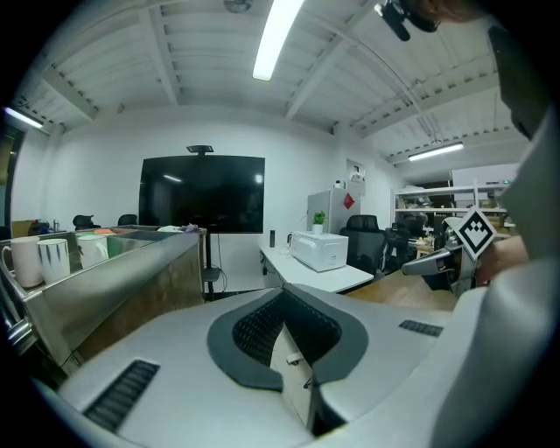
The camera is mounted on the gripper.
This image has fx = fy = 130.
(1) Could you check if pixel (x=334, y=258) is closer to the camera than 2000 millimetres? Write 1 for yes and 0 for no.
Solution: 1
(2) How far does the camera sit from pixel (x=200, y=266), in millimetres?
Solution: 699 millimetres
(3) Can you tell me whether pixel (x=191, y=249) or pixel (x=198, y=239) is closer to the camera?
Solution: Pixel (x=191, y=249)
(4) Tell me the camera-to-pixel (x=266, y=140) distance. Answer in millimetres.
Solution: 1685 millimetres
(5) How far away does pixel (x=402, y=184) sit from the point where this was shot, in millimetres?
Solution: 3071 millimetres
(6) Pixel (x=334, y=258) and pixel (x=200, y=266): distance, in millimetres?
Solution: 919 millimetres
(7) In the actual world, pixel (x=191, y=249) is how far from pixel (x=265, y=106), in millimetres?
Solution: 2211 millimetres
